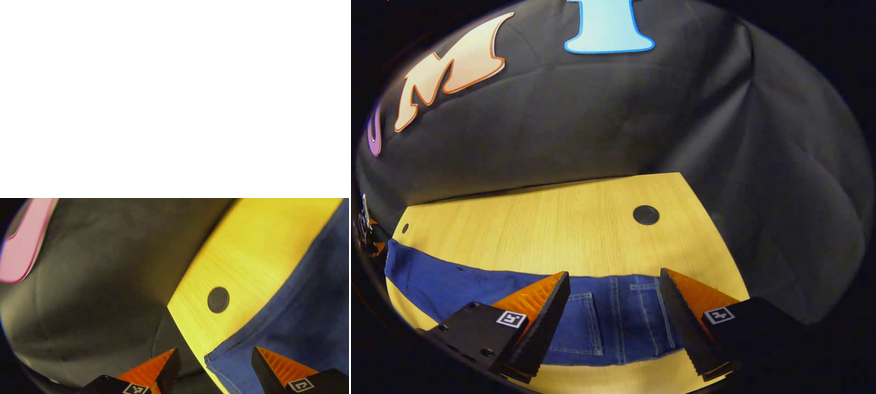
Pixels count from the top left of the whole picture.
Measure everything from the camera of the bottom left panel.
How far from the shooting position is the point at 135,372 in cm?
10.0

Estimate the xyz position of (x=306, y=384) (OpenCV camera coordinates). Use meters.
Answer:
(0.070, 0.062, 0.042)

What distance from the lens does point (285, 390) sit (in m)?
0.050

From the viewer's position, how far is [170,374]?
0.391 ft

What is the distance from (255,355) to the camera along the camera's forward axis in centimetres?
11.6

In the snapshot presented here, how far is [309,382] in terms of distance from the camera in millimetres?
43

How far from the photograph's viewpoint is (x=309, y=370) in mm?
59

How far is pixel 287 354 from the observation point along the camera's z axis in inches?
4.92

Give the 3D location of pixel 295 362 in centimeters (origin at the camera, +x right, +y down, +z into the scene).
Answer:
(9.3, 6.5, 7.6)

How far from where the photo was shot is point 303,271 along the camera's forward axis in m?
0.119

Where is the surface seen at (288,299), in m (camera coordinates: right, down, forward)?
(0.132, 0.005, 0.134)

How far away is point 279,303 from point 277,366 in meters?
0.095

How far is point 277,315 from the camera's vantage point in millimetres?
143
